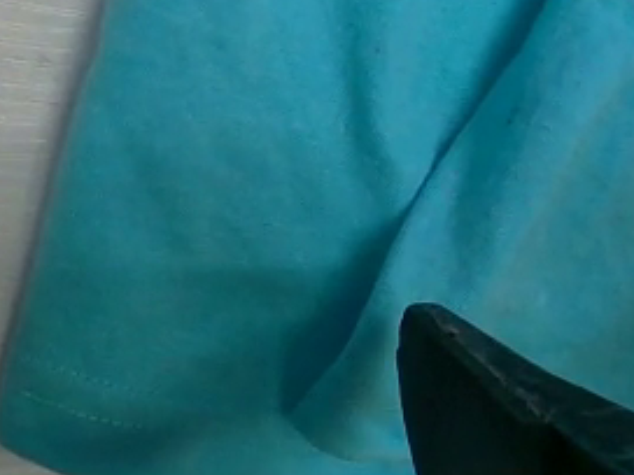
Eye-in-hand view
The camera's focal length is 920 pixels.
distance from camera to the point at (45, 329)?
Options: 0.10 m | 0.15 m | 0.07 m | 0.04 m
0.15 m
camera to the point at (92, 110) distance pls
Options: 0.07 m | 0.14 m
0.14 m
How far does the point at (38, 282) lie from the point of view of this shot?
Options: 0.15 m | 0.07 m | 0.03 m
0.15 m
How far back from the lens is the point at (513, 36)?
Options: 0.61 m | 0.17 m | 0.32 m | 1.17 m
0.17 m
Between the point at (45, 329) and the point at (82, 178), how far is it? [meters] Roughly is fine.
0.03 m.
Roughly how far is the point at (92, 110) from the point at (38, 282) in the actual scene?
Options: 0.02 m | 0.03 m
0.03 m
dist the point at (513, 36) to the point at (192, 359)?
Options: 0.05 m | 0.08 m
0.08 m
